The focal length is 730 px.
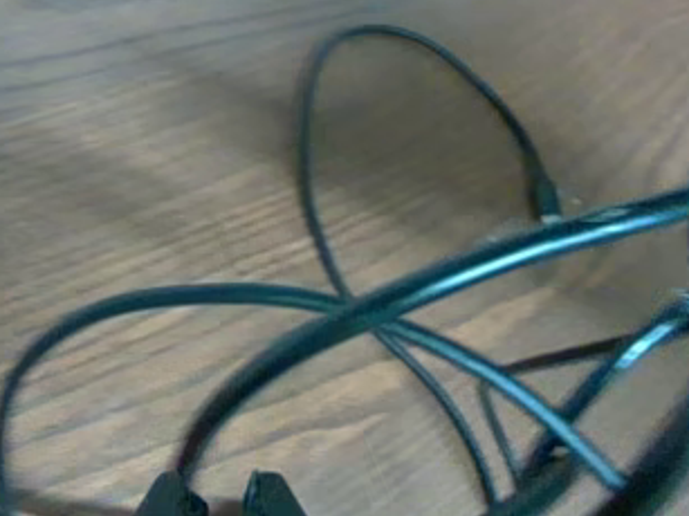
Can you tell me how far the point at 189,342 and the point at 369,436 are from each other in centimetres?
8.8

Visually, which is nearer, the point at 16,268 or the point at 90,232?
the point at 16,268

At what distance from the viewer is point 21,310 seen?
0.877 ft

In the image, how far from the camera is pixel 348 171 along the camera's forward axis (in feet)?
1.204

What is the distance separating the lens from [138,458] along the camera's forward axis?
0.269 metres

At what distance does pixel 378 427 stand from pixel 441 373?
4.4cm

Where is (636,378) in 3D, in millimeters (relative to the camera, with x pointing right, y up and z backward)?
(147, -62, -403)

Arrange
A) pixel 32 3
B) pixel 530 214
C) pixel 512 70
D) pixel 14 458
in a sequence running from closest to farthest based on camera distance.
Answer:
1. pixel 14 458
2. pixel 32 3
3. pixel 530 214
4. pixel 512 70

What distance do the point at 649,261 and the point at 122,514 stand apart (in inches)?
12.76

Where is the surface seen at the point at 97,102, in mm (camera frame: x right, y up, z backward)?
(-111, 70, -316)

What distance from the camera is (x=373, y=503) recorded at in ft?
1.010

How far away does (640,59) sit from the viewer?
1.684 feet

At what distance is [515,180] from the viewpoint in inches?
16.45

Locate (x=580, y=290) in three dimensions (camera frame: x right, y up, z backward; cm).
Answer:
(12.1, -1.7, -40.8)

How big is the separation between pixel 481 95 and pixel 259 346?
21.1cm

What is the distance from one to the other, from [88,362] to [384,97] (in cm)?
21.4

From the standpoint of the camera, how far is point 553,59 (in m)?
0.473

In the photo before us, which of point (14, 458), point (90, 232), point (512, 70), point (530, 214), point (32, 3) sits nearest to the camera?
point (14, 458)

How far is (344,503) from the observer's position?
30.2 cm

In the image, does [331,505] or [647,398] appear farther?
[647,398]

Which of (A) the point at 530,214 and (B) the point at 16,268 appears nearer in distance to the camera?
(B) the point at 16,268

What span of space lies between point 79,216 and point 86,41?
9.0 centimetres

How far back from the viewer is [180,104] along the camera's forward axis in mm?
336
